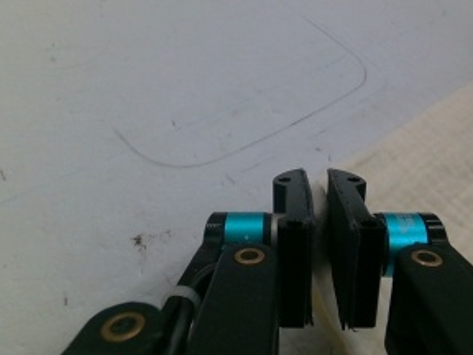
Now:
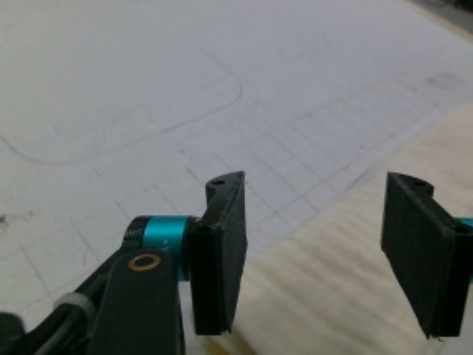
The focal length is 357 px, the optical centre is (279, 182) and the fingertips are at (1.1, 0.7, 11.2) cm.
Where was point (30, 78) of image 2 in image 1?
[135, 61]
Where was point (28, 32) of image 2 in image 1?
[123, 6]
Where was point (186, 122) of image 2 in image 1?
[314, 112]
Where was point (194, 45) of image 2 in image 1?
[301, 17]
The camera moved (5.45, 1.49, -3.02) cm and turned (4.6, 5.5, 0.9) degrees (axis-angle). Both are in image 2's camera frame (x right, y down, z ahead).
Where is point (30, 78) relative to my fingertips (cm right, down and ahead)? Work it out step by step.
Match in image 1: (135, 61)
Lens distortion: small
Without the rotation = (135, 61) rotated by (-4.6, -5.5, -0.9) degrees = (96, 90)
Disparity in x = 96 - 30 = 66 px
Pixels from centre = 96 - 279 = -183 px
Depth = (focal length * move right - pixels from centre * move ahead) / disparity = (357 * 5.45 - (-183) * (-3.02)) / 66 = (1945.65 - 552.66) / 66 = 1392.99 / 66 = 21.1 cm
Right of the camera: about -14.9 cm
Down from the camera: about -6.3 cm
Offset = (right, down, depth) - fingertips = (-14.9, -6.3, 21.1) - (1.1, 0.7, 11.2) = (-16.0, -7.0, 9.9) cm
If I closed now, would that point be between the fingertips? no
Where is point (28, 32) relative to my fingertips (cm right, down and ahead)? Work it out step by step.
Match in image 1: (123, 6)
Lens distortion: small
Without the rotation = (123, 6) rotated by (-4.6, -5.5, -0.9) degrees = (84, 36)
Disparity in x = 84 - 28 = 56 px
Pixels from centre = 84 - 279 = -195 px
Depth = (focal length * move right - pixels from centre * move ahead) / disparity = (357 * 5.45 - (-195) * (-3.02)) / 56 = (1945.65 - 588.9) / 56 = 1356.75 / 56 = 24.2 cm
Right of the camera: about -17.2 cm
Down from the camera: about -10.4 cm
Offset = (right, down, depth) - fingertips = (-17.2, -10.4, 24.2) - (1.1, 0.7, 11.2) = (-18.3, -11.1, 13.0) cm
If I closed now, would that point be between the fingertips? no
